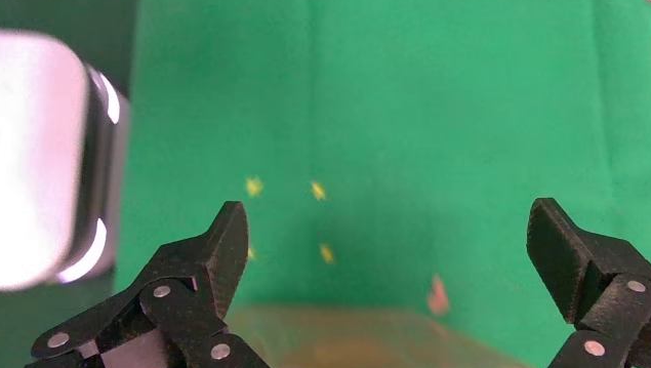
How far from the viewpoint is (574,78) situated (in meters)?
0.453

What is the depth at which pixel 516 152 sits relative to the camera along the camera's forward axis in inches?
17.41

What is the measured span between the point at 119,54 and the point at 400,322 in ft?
1.266

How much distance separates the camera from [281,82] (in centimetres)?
45.1

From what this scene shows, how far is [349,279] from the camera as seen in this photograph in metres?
0.427

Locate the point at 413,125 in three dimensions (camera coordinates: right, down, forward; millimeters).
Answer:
(89, -59, 446)

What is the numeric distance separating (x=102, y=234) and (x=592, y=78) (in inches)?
20.54

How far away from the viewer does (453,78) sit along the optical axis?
45.3 cm

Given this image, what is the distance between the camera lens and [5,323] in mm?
435

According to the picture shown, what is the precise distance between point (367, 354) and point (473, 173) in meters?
0.203

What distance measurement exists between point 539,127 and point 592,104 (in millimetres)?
65

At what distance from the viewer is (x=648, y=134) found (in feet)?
1.455

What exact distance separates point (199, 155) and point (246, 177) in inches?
1.99

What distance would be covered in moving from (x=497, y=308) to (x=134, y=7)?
0.474 metres

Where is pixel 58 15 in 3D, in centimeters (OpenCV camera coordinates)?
(-26.9, -17.0, 47.3)

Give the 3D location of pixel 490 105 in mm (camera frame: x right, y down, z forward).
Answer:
(170, -81, 449)

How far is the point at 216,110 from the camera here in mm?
448

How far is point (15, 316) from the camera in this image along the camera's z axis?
435mm
